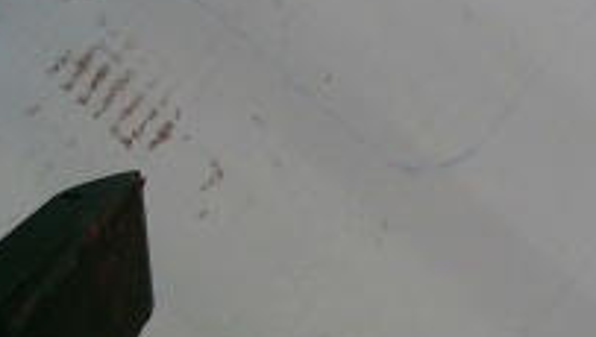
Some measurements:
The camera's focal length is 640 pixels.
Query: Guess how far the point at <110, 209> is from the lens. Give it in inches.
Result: 3.4 in
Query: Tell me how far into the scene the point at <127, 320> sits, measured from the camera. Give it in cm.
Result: 9.1 cm
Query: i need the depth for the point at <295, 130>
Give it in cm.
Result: 30.0 cm
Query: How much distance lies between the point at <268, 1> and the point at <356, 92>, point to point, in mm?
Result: 64 mm
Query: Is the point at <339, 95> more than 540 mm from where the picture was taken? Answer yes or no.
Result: No
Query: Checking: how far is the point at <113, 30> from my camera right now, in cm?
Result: 32.1 cm
